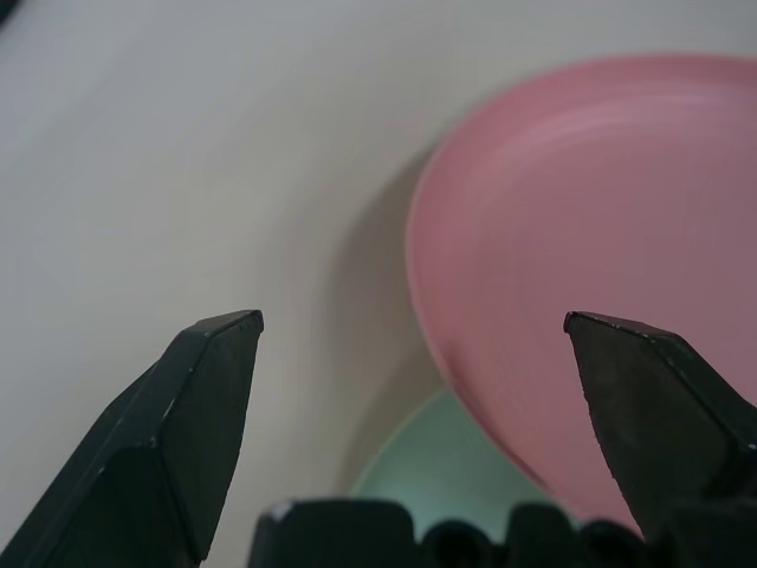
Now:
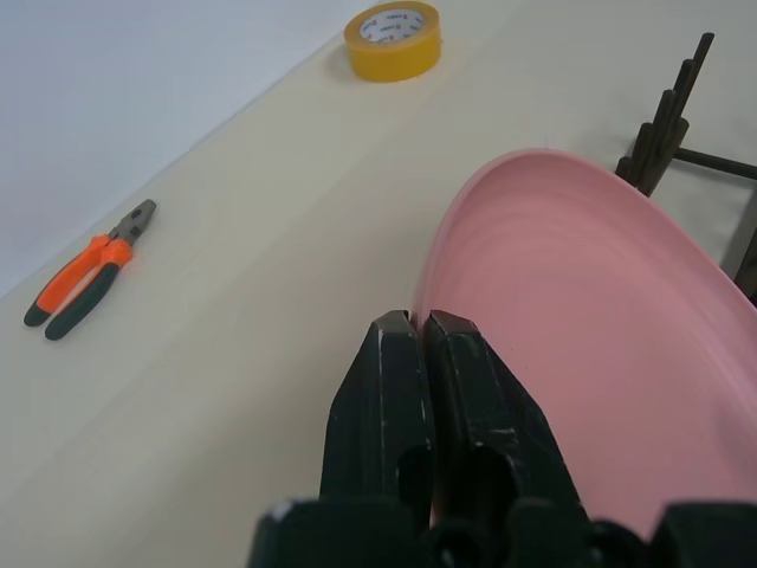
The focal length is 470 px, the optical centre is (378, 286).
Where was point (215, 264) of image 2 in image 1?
out of view
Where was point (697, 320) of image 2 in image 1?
out of view
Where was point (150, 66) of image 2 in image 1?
out of view
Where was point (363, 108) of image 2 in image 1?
out of view
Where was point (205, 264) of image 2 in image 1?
out of view
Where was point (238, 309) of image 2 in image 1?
out of view
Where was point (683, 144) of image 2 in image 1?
out of view
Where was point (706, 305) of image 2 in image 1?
out of view
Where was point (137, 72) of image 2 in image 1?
out of view
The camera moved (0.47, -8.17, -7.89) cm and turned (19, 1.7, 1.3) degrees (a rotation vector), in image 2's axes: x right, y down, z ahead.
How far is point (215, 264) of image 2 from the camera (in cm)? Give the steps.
Same point in image 1: out of view, so can't triangulate
Estimated depth ≈ 38.8 cm
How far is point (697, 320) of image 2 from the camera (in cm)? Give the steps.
Same point in image 1: out of view, so can't triangulate
Estimated depth ≈ 20.2 cm
